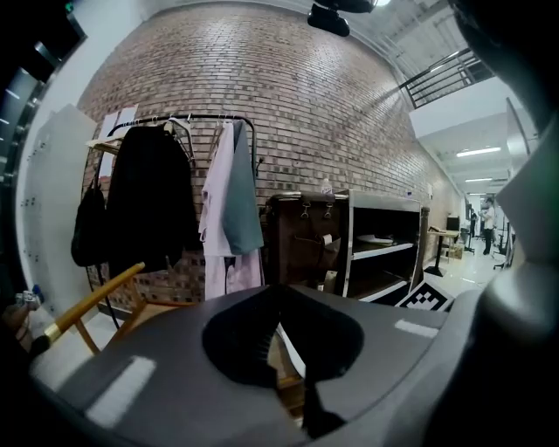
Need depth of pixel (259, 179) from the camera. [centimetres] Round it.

Looks like 87 cm.

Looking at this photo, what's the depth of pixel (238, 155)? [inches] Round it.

It's 16 in away.

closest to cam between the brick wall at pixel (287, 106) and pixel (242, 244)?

Pixel (242, 244), I think.

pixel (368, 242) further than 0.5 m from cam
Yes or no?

yes

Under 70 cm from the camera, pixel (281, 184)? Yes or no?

no

